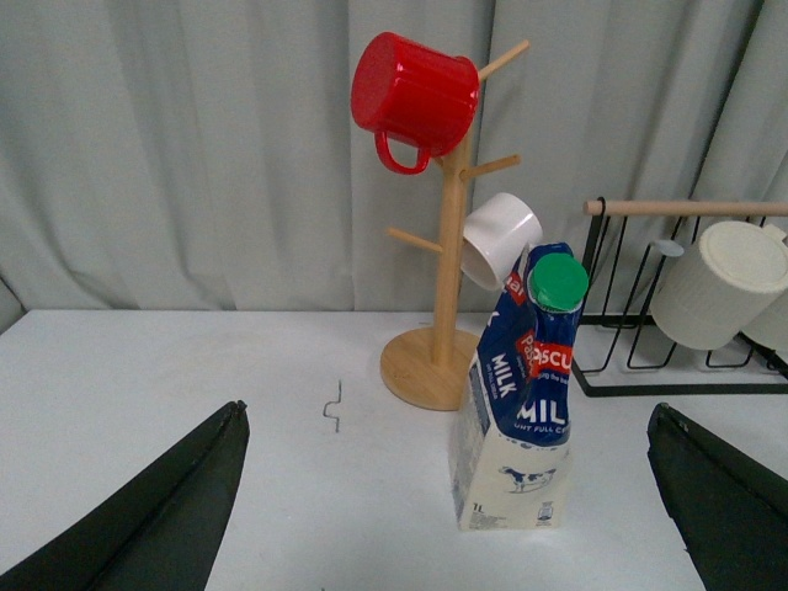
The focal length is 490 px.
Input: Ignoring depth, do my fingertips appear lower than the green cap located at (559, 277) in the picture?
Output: yes
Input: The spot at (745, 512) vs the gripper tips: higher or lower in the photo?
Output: lower
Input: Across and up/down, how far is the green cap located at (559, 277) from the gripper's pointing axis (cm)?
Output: 7.9 centimetres right, 4.9 centimetres down
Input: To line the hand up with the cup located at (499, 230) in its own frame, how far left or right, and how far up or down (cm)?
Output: 8.5 centimetres right, 9.3 centimetres down
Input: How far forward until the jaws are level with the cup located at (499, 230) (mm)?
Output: about 332 millimetres
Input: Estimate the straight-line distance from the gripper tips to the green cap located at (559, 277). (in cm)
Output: about 18.0 centimetres
